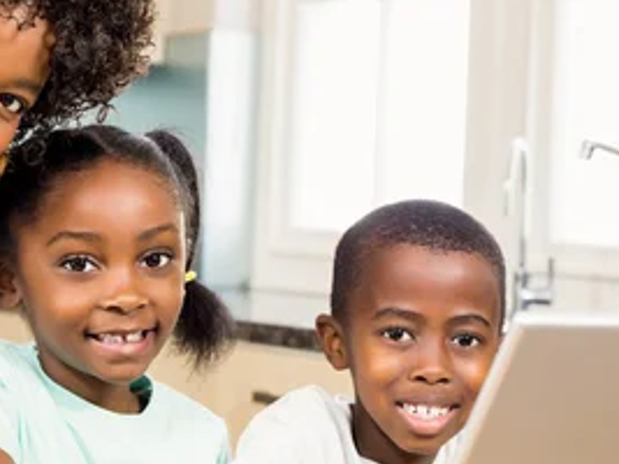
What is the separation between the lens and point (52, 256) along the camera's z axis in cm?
143

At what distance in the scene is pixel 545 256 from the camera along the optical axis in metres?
3.18

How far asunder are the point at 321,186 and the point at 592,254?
832 millimetres

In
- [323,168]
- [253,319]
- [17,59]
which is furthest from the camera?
[323,168]

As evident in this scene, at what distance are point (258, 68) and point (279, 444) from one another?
8.33 ft

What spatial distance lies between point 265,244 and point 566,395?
9.76 feet

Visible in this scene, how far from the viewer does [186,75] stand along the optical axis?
386 centimetres

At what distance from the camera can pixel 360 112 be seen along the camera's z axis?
369 cm

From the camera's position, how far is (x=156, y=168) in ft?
4.86

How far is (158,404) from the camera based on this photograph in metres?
1.54

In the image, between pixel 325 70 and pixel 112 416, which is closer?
pixel 112 416

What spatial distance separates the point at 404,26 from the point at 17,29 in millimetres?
2264

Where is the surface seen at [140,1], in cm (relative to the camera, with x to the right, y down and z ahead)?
(-15, -20, 153)

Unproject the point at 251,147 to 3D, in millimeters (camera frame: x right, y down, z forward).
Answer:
(-128, -188, 3896)

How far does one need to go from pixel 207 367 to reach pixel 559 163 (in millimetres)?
1581

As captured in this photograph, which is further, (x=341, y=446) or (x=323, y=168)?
(x=323, y=168)

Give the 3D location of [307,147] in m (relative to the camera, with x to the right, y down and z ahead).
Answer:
(-0.01, -0.18, 3.82)

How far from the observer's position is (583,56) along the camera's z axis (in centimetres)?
316

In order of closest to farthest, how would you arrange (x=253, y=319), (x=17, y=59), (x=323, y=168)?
(x=17, y=59) → (x=253, y=319) → (x=323, y=168)

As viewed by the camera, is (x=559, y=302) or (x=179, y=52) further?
(x=179, y=52)

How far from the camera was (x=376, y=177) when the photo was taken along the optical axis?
359 cm

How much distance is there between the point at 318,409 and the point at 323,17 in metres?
2.39

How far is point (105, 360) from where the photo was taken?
1.43m
